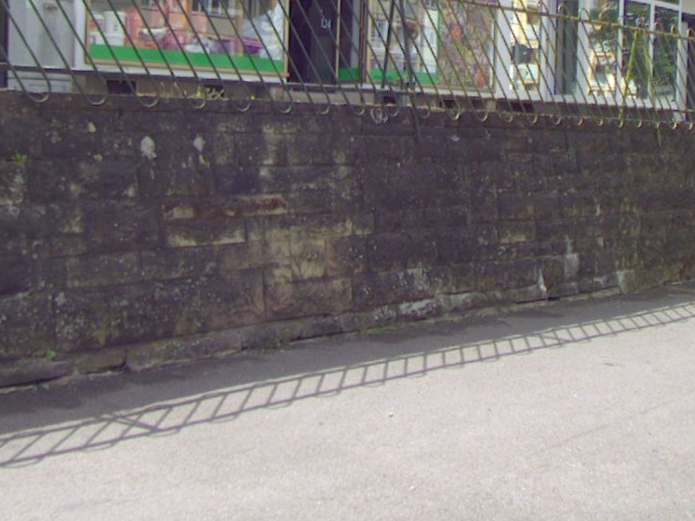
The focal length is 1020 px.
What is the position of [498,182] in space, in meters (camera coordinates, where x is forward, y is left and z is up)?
(8.05, -1.16, 0.59)

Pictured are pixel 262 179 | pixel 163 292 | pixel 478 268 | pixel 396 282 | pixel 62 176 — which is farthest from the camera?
pixel 478 268

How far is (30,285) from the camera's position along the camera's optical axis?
5.08 metres

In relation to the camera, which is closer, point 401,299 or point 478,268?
point 401,299

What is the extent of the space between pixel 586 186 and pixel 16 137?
5433mm

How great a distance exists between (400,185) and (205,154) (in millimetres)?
1721

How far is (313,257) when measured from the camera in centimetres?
655

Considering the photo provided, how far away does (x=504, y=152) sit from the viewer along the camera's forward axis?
319 inches

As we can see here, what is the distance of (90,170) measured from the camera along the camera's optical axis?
17.5ft

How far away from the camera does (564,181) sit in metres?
8.71

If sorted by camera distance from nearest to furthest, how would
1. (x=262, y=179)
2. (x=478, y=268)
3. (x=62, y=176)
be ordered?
1. (x=62, y=176)
2. (x=262, y=179)
3. (x=478, y=268)

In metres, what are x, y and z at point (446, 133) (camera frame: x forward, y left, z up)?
(7.58, -0.72, 0.91)

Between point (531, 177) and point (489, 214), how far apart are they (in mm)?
677

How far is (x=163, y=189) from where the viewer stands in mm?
5711

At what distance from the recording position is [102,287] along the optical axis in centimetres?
539

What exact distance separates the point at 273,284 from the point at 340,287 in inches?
22.0

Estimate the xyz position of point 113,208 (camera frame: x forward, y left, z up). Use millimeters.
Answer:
(5420, 1267, 269)

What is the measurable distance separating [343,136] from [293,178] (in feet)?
1.77

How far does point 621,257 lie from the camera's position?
926 cm

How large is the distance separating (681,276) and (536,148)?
249cm

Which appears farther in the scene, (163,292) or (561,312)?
(561,312)

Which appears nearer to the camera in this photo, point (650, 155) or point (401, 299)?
point (401, 299)

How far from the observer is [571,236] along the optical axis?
28.4ft
